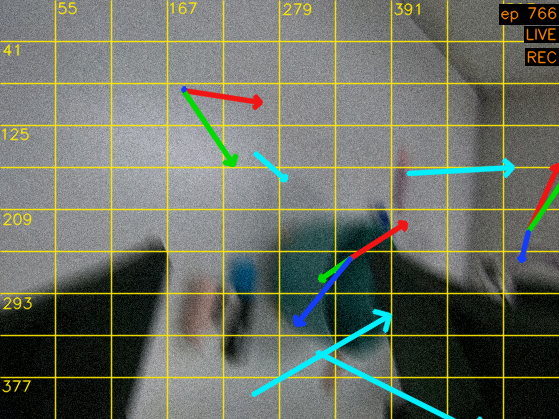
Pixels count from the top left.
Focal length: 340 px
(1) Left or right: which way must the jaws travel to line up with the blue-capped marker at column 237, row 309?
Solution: Looks like left.
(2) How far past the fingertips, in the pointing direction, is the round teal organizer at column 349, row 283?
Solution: Around 9.0 cm to go.
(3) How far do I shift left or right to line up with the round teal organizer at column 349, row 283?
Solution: Something like 7.8 cm right.
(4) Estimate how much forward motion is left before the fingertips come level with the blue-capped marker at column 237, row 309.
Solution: 7.0 cm.
